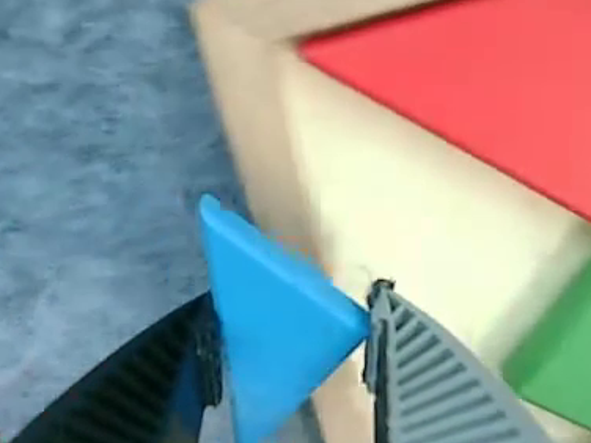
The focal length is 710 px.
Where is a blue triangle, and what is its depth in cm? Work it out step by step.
Position in the image: (263, 283)
Edge pixels: (222, 327), (357, 304)
Apparent size = sqrt((357 - 222)^2 + (327 - 304)^2) = 137 px
True size ≈ 2.4 cm
Distance from the camera = focal length * true size / apparent size = 710 * 2.4 / 137 = 12.4 cm
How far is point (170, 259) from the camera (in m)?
0.138
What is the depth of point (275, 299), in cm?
12.0
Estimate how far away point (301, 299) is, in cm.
11.9
